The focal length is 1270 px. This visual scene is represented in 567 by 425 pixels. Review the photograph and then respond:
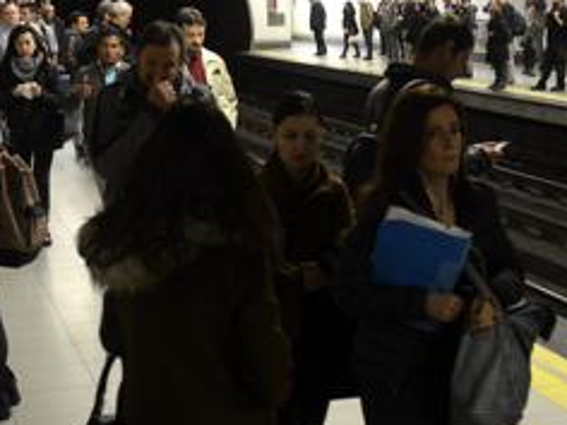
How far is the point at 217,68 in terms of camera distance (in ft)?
23.3

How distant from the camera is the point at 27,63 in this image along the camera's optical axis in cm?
1023

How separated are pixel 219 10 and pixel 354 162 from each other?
89.5 feet

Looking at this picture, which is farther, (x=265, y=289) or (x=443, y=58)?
(x=443, y=58)

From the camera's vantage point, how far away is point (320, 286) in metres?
3.80

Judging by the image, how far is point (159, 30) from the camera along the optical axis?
499 cm

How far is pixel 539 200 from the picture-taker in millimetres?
15588

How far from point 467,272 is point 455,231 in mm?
137

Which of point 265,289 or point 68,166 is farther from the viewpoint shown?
point 68,166

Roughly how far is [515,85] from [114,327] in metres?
22.3

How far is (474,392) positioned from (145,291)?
0.94 m

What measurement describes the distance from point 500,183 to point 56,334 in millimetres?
10437

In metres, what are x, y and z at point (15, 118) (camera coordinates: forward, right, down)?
(10.22, -2.07, -0.73)

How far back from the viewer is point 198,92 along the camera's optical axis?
5.41m

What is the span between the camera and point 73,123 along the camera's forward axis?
35.7 ft

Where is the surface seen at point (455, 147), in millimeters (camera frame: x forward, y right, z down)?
(3369, 460, -174)

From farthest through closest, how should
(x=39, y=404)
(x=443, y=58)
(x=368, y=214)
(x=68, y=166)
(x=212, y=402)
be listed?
1. (x=68, y=166)
2. (x=39, y=404)
3. (x=443, y=58)
4. (x=368, y=214)
5. (x=212, y=402)

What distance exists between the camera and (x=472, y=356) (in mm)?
3264

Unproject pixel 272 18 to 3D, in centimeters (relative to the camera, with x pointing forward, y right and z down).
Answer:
(4423, -34, -672)

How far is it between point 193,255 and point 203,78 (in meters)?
4.18

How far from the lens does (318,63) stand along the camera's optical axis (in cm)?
3435

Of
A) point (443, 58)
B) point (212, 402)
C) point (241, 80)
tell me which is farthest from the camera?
point (241, 80)
